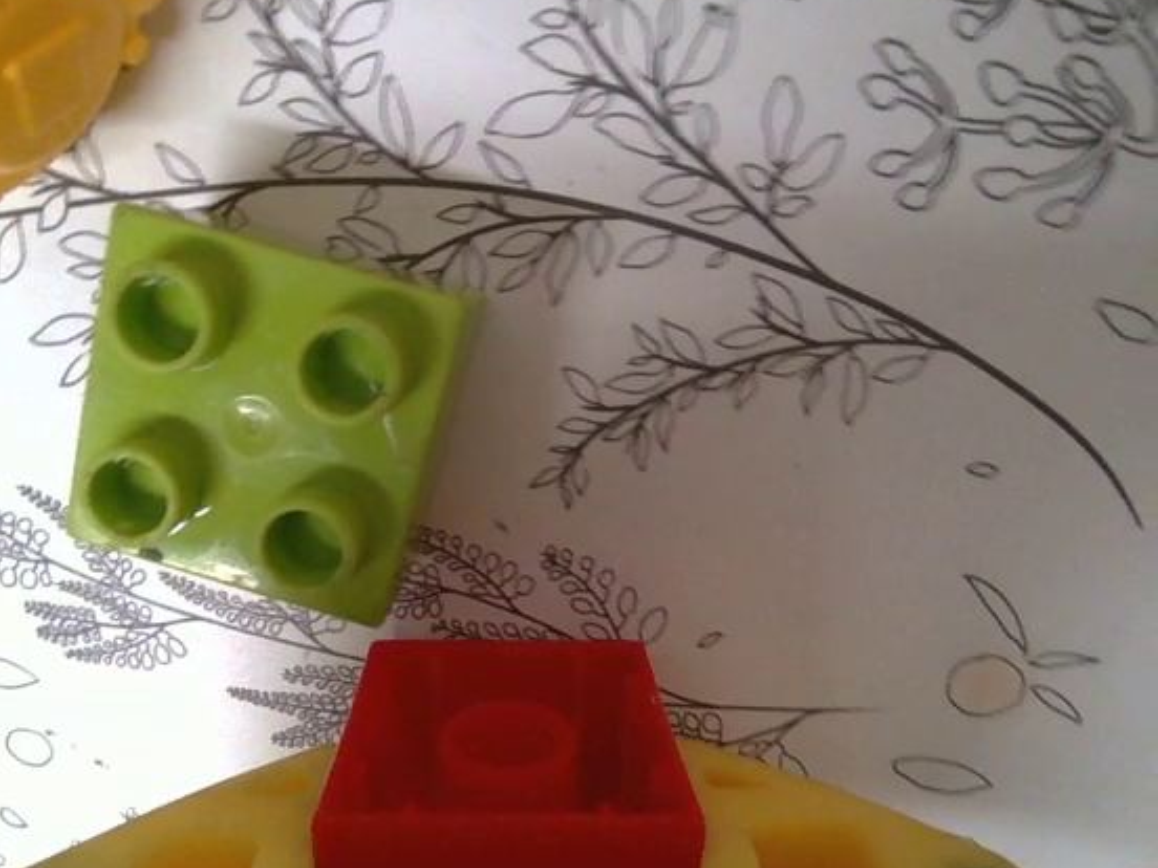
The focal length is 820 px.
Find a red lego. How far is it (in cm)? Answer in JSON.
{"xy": [512, 822], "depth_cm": 6.3}
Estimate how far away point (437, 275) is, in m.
0.087
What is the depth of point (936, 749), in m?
0.095
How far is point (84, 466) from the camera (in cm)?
7.3
